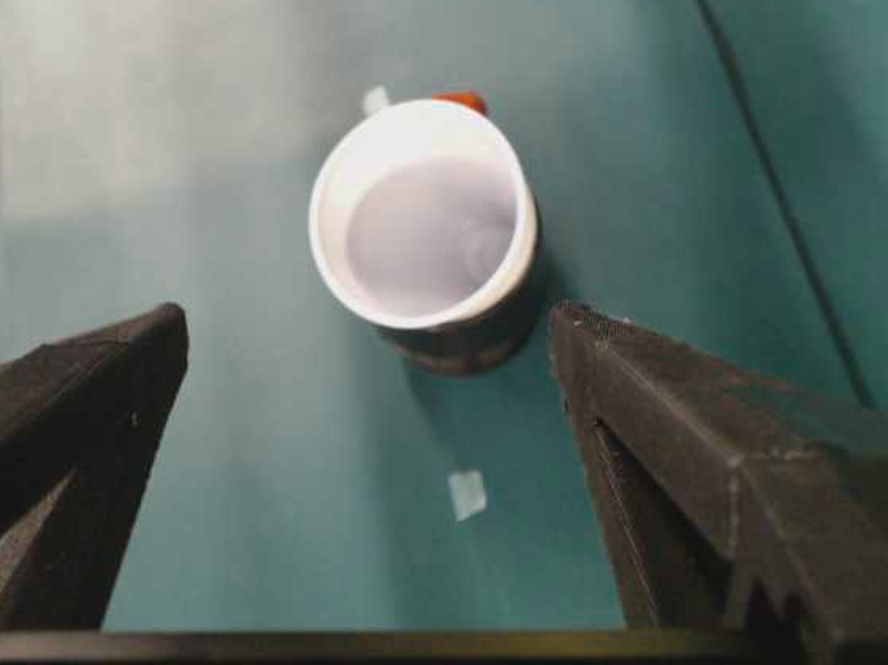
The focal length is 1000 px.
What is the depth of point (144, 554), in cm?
39.7
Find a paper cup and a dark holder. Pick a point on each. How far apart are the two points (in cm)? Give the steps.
Paper cup: pixel (425, 214), depth ~ 38.2 cm
Dark holder: pixel (485, 341), depth ~ 34.4 cm
Offset across the image ~ 5.2 cm
Depth offset = 38.2 - 34.4 = 3.8 cm
Total distance = sqrt(offset across the image**2 + depth offset**2) = sqrt(5.2**2 + 3.8**2) = 6.4 cm
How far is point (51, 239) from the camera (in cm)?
45.9
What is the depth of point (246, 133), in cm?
46.1
